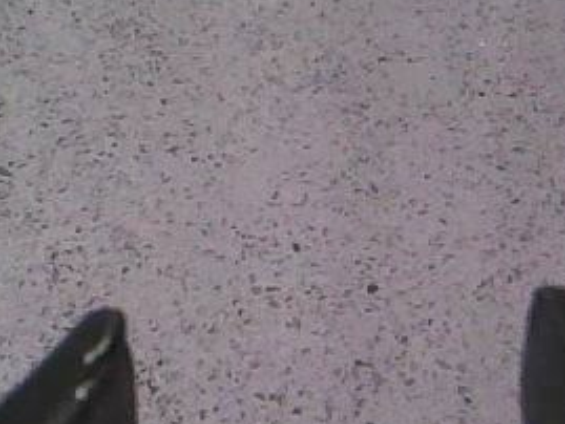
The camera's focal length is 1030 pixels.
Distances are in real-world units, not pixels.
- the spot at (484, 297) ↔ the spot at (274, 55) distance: 4.7 inches
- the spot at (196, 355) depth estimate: 11.8 inches
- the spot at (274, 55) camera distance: 14.5 inches
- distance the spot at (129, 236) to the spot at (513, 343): 4.7 inches
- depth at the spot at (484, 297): 12.1 inches
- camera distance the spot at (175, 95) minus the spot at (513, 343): 2.4 inches
